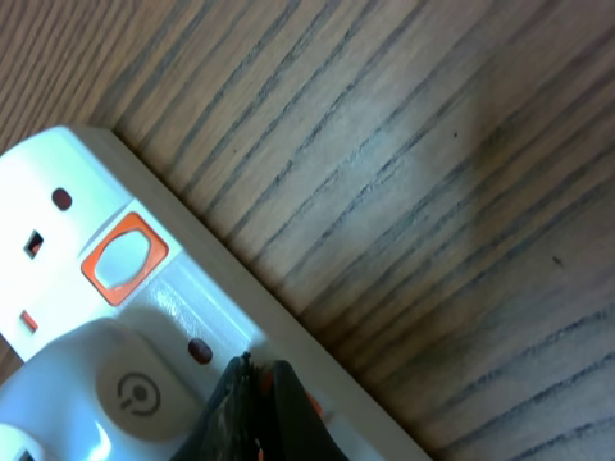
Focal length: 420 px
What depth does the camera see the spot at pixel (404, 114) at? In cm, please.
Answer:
Roughly 10.1 cm from the viewpoint.
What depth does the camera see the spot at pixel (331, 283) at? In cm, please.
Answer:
Roughly 11.4 cm from the viewpoint.
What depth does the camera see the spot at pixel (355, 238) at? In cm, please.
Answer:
Roughly 11.0 cm from the viewpoint.
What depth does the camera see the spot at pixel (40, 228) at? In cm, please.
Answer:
Roughly 10.8 cm from the viewpoint.
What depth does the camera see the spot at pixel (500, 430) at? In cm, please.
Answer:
Roughly 10.9 cm from the viewpoint.
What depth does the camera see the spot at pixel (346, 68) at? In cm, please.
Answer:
Roughly 10.2 cm from the viewpoint.
